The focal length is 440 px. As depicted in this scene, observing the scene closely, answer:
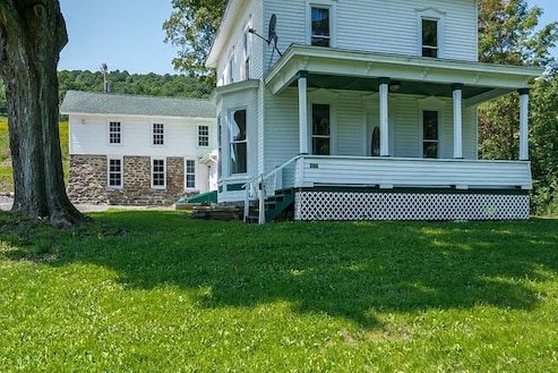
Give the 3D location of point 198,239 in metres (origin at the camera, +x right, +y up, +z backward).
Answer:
(-1.41, -0.93, -7.80)

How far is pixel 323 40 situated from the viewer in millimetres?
13713

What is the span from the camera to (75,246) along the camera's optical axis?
7.31 m

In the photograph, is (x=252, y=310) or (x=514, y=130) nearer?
(x=252, y=310)

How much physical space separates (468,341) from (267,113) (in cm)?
1031

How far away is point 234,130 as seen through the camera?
14176 millimetres

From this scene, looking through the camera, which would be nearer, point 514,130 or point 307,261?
point 307,261

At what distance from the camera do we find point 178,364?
10.8ft

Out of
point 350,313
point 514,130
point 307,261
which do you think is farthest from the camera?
point 514,130

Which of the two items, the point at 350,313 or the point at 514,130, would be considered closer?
the point at 350,313

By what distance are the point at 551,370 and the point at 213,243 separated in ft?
17.0

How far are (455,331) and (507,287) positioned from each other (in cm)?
166

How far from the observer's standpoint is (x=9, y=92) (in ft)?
33.1

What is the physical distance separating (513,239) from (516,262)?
1924mm

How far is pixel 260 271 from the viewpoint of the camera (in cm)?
573

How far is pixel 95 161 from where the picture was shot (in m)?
25.5

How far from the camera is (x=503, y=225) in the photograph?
10.5 m

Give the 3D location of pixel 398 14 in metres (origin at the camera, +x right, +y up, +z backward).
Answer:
(3.87, 5.56, -14.35)

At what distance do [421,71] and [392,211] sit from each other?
3.87 m

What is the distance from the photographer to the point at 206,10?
936 inches

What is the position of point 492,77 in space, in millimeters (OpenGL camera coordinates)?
(6093, 3100, -12740)

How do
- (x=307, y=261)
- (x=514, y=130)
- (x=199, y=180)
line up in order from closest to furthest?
(x=307, y=261) < (x=514, y=130) < (x=199, y=180)

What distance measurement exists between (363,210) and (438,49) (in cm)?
681
